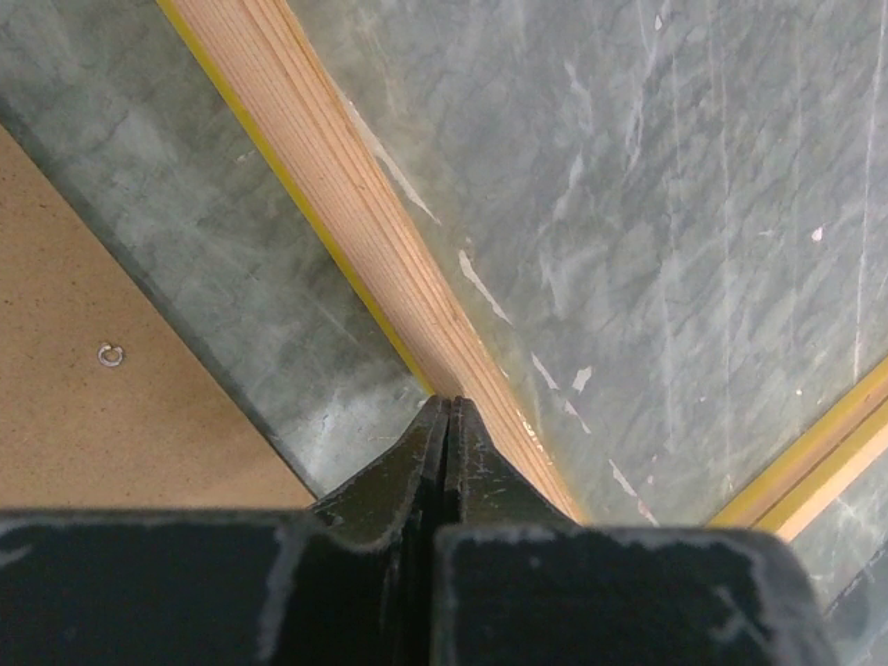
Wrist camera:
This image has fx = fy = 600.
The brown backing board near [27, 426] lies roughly 9 cm from the fingertips.
